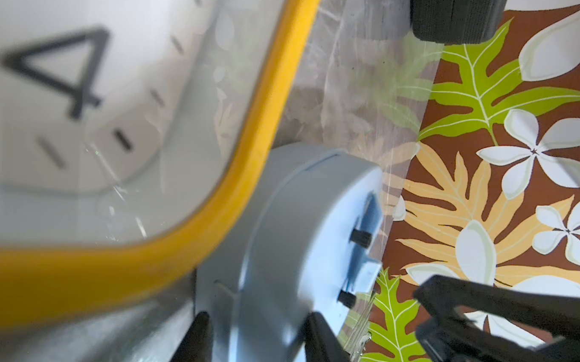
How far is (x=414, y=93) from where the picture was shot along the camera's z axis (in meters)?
0.404

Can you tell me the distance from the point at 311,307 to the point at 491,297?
0.259ft

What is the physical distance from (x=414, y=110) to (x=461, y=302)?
0.368 meters

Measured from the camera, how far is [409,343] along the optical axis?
26.00 inches

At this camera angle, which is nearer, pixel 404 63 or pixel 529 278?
pixel 404 63

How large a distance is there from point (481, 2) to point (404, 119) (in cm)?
16.8

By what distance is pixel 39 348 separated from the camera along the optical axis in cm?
6.0

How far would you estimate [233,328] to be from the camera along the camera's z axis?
87mm

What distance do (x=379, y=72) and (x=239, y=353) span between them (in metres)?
0.211

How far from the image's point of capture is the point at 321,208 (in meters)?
0.086

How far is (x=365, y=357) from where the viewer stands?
70.9 cm

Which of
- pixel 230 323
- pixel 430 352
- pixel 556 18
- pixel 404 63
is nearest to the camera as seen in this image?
pixel 230 323

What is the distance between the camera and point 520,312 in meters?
0.124

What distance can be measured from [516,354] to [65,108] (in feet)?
0.475

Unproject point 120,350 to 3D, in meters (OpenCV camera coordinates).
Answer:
(-0.050, 0.047, 0.081)

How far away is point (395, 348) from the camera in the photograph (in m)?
0.673

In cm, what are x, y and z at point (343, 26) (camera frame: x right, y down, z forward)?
(2.7, -7.6, 15.2)

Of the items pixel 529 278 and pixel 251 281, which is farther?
pixel 529 278

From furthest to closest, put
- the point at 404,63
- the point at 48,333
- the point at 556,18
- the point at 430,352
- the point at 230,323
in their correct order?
the point at 556,18
the point at 404,63
the point at 430,352
the point at 230,323
the point at 48,333

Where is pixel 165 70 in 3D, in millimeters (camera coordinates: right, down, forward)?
(-17, -14, 37)

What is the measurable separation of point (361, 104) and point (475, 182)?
471 mm

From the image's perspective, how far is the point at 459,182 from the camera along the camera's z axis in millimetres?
594

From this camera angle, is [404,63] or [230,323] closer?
[230,323]
